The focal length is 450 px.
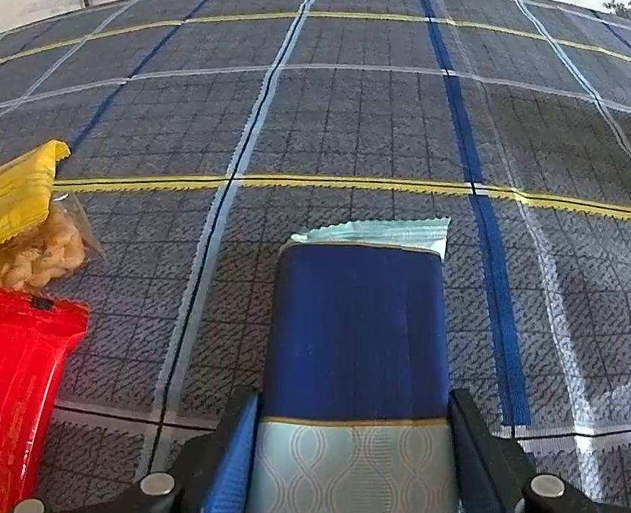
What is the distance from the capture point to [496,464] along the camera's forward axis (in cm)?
7.8

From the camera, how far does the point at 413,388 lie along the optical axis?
0.358 ft

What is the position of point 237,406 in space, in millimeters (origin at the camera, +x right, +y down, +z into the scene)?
(-19, 36, 103)

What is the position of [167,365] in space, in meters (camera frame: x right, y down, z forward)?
(-0.048, 0.034, 0.136)

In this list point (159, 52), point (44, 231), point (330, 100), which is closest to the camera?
point (44, 231)

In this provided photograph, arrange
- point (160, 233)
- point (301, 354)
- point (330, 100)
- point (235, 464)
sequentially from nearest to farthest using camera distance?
point (235, 464) < point (301, 354) < point (160, 233) < point (330, 100)

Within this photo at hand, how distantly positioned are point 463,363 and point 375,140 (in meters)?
0.119

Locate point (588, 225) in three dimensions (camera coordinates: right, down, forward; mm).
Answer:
(116, -14, 168)

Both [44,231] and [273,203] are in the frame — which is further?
[273,203]

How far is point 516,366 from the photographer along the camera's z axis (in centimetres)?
12.7

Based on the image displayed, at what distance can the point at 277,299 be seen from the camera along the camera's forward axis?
13.2 centimetres

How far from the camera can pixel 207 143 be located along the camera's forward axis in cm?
21.4

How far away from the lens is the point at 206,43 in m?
0.303

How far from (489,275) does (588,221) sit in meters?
0.063

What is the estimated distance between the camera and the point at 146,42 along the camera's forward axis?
12.55 inches

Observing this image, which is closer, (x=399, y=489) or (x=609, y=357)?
(x=399, y=489)

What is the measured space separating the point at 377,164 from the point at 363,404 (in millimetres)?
118

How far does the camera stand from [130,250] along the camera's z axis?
0.558 ft

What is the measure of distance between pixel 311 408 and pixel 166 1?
451 millimetres

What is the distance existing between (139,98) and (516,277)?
0.763ft

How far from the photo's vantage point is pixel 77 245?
158 millimetres

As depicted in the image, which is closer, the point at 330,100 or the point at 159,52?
the point at 330,100

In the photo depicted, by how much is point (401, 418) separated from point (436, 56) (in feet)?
0.821
